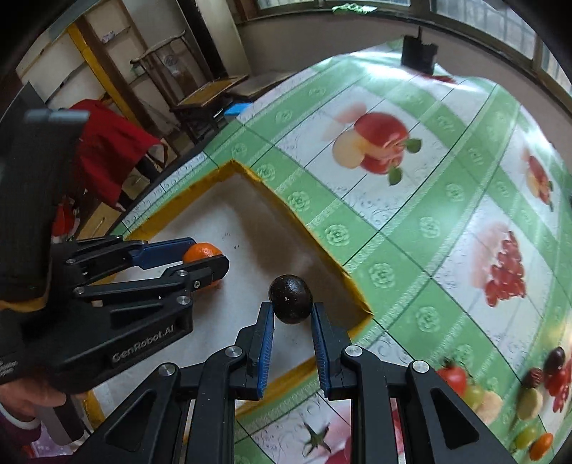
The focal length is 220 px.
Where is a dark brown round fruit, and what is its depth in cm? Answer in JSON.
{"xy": [290, 298], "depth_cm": 11.6}
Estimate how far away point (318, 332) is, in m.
0.093
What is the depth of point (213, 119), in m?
1.071
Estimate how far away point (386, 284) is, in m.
0.159
